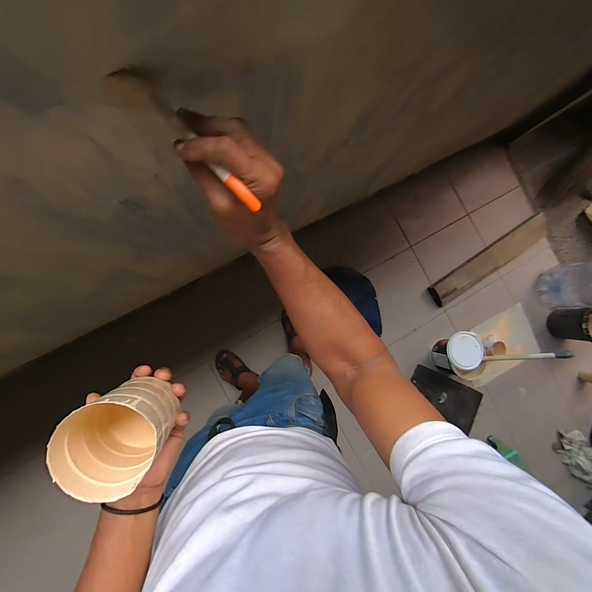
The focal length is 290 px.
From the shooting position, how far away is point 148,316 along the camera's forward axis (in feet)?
4.24

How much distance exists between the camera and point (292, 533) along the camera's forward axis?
0.23 meters

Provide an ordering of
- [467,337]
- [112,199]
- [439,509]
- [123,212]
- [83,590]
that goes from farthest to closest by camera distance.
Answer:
[467,337] → [123,212] → [112,199] → [83,590] → [439,509]

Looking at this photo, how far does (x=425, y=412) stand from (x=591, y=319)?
1827 mm

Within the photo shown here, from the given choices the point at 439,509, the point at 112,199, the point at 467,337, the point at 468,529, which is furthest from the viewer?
the point at 467,337

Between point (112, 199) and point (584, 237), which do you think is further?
point (584, 237)

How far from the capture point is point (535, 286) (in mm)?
1604

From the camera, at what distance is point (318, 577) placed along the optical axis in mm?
190

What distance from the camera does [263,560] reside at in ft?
0.71

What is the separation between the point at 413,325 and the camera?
58.77 inches

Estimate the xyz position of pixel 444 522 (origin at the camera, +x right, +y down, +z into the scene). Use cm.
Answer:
(10.1, 15.5, 19.6)

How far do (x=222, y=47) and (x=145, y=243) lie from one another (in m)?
0.47

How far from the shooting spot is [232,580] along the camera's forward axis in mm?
216

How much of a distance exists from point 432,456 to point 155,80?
0.42 meters

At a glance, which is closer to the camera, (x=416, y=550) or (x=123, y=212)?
(x=416, y=550)

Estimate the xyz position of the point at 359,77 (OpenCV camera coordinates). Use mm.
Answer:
(99, -340, 445)

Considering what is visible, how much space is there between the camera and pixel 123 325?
4.194 ft

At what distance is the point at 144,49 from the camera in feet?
0.81

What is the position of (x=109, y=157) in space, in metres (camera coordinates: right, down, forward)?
(-0.225, -0.168, 0.345)

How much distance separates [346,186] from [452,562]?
1.06 meters

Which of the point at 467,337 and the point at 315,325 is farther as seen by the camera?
the point at 467,337

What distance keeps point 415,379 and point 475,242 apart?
2.604 feet

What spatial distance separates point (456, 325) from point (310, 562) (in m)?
1.52
